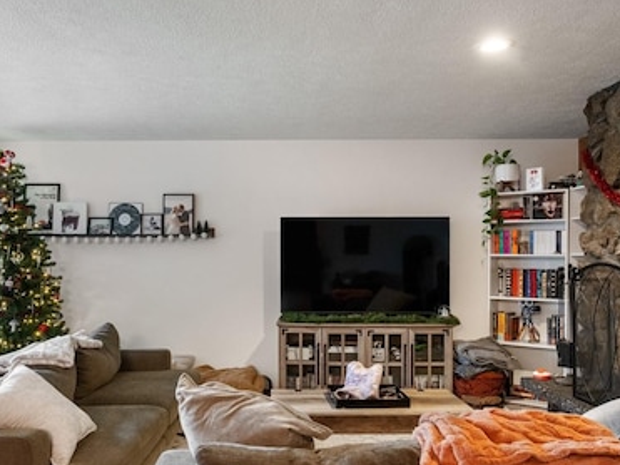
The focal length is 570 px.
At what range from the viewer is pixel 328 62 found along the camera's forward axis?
352 centimetres

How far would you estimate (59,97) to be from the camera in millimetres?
4121

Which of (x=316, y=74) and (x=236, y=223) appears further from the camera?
(x=236, y=223)

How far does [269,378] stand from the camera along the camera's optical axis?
17.9 ft

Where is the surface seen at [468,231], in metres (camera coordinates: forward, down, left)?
(5.66, 0.00, -1.54)

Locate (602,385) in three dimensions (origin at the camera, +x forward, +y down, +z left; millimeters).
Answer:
(3730, 992, -1880)

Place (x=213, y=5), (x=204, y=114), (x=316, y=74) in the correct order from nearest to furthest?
(x=213, y=5) → (x=316, y=74) → (x=204, y=114)

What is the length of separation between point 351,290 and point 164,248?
1.89m

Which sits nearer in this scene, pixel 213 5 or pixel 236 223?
pixel 213 5

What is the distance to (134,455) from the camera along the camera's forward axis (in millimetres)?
2756

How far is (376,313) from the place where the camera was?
526 centimetres

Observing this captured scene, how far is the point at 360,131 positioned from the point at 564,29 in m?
2.41

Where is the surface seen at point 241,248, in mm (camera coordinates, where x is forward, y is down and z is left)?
(5614, 163, 689)

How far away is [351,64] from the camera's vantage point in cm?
356

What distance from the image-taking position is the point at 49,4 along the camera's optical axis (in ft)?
8.71

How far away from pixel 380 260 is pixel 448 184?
1056 mm

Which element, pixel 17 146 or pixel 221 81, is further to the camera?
pixel 17 146

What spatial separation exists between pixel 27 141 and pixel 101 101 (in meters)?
1.80

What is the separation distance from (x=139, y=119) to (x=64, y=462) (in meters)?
3.14

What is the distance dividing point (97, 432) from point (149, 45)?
6.95 feet

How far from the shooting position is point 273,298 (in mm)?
5610

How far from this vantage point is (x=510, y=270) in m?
5.51

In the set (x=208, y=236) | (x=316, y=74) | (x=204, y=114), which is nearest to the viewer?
(x=316, y=74)
